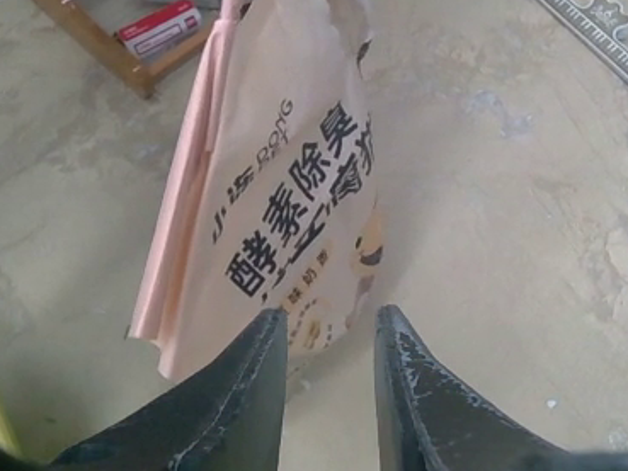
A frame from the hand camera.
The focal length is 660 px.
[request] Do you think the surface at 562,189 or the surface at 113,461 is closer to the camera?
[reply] the surface at 113,461
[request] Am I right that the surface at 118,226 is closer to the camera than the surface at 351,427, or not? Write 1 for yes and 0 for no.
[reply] 0
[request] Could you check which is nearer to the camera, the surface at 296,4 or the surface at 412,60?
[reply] the surface at 296,4
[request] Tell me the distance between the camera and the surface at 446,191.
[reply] 51.7 cm
